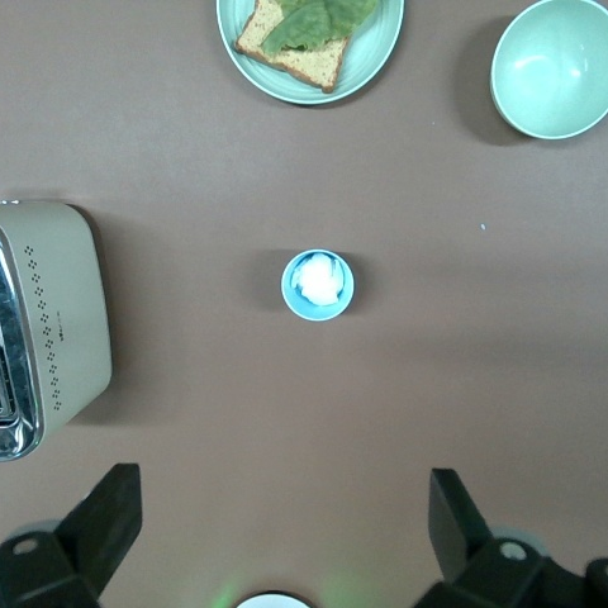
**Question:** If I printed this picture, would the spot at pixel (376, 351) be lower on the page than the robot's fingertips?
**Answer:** No.

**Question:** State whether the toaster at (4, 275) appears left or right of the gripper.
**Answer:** Left.

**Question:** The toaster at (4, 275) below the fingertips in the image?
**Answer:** No.

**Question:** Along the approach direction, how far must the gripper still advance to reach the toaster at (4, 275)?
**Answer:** 11.1 inches.

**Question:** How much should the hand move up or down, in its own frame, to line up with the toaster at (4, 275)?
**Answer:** 2.7 inches up.

